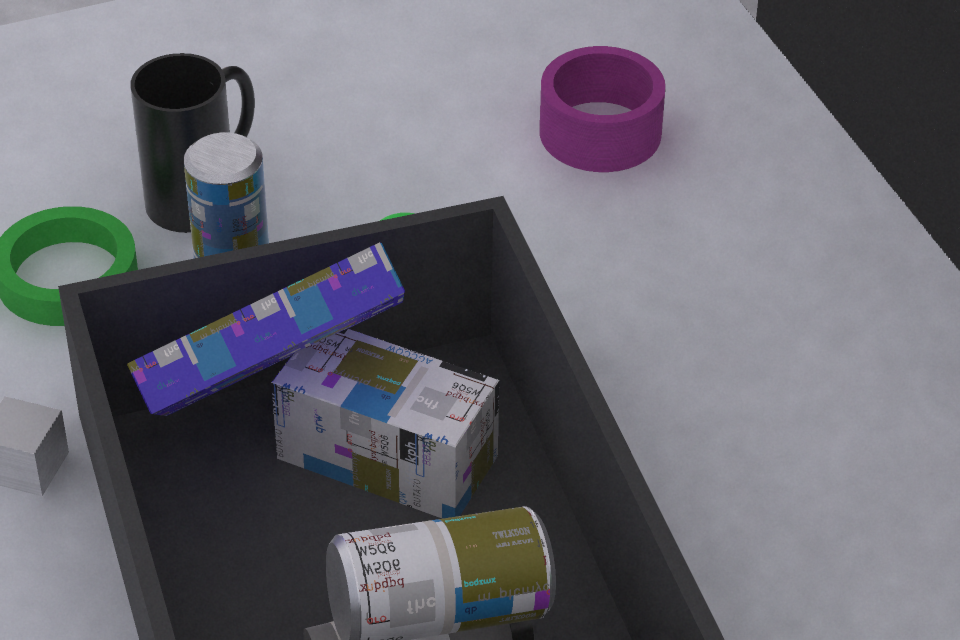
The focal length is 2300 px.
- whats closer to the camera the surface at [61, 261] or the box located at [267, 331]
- The box located at [267, 331]
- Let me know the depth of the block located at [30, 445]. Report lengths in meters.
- Approx. 1.48 meters
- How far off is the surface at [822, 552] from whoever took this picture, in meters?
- Approx. 1.47 meters
